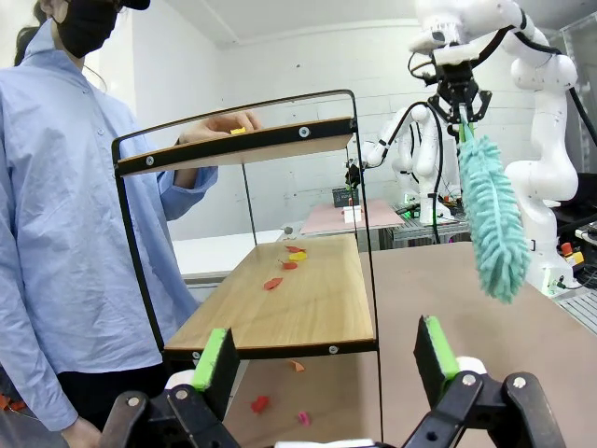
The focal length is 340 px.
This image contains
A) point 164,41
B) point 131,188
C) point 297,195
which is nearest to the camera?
point 131,188

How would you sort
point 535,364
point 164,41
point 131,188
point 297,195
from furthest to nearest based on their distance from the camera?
point 297,195, point 164,41, point 131,188, point 535,364

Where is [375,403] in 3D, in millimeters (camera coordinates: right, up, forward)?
(101, -230, 397)

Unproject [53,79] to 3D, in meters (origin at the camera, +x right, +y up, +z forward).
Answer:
(-0.385, 0.234, 0.393)

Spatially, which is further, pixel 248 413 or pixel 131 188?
pixel 131 188

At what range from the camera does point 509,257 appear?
0.321 metres

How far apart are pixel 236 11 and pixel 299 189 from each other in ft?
6.389

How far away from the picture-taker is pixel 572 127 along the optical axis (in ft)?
8.993

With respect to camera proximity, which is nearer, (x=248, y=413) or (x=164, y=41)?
(x=248, y=413)

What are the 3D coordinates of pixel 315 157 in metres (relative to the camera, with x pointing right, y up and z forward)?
(0.182, 0.762, 3.532)

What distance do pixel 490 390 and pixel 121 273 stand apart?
51.0 cm

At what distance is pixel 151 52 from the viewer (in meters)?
1.996

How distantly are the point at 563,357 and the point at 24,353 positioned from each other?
2.478ft

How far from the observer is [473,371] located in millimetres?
92

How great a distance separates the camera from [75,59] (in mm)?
439

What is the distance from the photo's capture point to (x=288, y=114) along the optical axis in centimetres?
346.2

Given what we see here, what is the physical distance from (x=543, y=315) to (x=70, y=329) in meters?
0.782

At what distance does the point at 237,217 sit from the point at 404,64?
241.9 centimetres

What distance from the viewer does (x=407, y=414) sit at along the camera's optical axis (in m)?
0.363

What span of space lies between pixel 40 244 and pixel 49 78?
260 millimetres

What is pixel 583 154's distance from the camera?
264.5 cm

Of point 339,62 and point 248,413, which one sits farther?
point 339,62

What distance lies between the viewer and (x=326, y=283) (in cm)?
41.3
